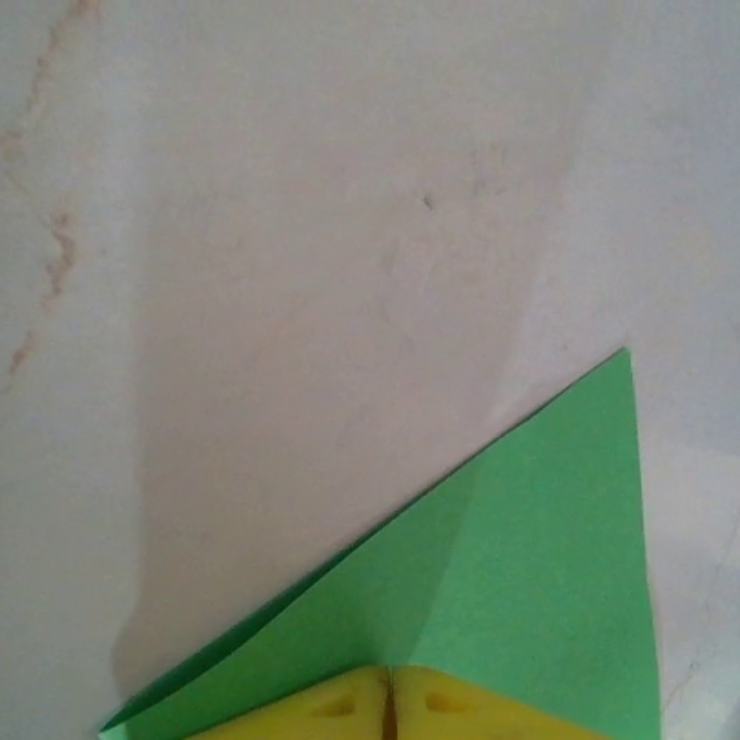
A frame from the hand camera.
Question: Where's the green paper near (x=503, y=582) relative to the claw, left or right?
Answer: right

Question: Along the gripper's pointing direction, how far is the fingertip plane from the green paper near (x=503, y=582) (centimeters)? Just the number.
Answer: 2.1

